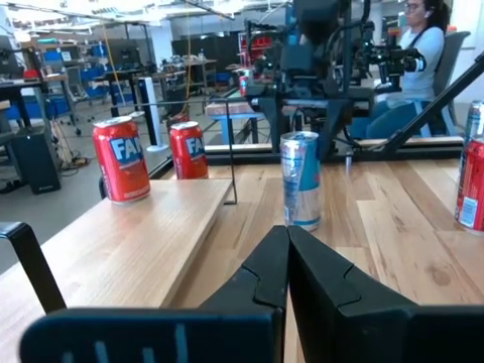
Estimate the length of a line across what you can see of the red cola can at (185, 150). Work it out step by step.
Physical span ≈ 6.2 cm
Edge pixels: (173, 153), (203, 148)
Apparent span = √((203 − 173)² + (153 − 148)²) = 30 px
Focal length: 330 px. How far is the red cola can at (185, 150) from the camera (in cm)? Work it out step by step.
Depth = focal length × physical span ÷ apparent span = 330 × 6.2 ÷ 30 = 68.2 cm
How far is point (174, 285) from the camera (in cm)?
31.3
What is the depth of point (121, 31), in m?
3.794
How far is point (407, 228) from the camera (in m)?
0.456
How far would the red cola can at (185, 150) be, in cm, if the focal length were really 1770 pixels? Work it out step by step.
Depth = focal length × physical span ÷ apparent span = 1770 × 6.2 ÷ 30 = 365.8 cm
